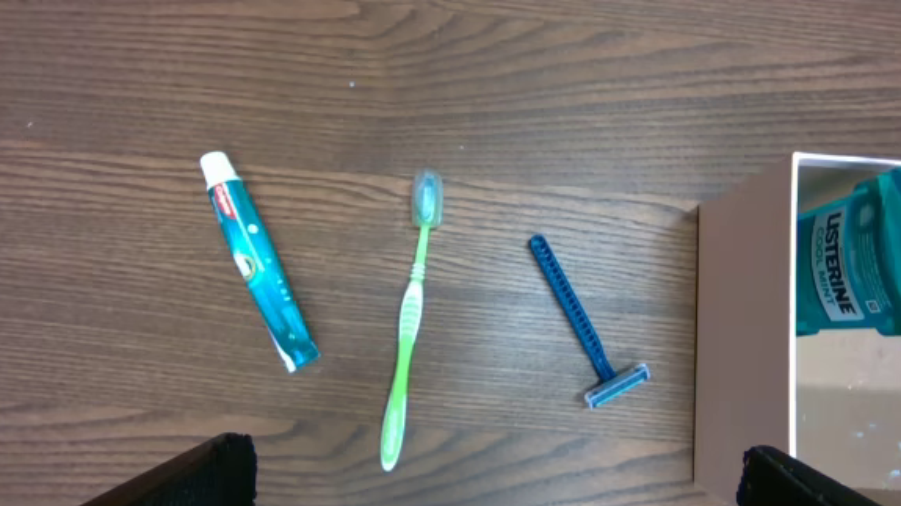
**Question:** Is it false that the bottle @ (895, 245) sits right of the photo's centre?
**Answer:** no

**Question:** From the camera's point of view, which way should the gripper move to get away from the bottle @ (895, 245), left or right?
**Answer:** left

